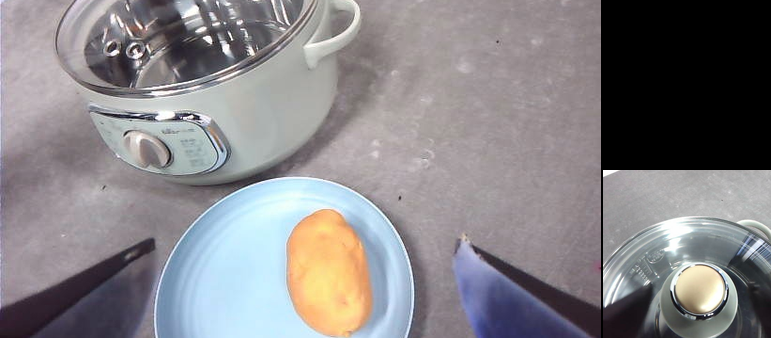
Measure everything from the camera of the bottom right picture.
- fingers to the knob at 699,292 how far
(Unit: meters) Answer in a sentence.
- From the fingertips, the distance to the knob at 699,292 comes to 0.010 m.
